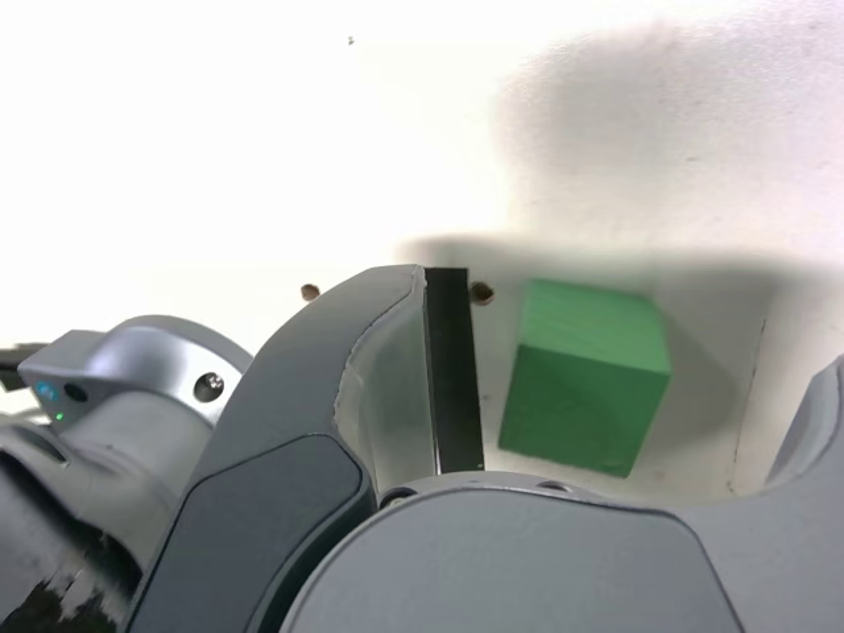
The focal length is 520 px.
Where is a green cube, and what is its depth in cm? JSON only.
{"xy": [586, 377], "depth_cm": 13.6}
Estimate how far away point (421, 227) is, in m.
0.170
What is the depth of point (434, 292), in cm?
18.1
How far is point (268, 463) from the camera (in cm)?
7.1
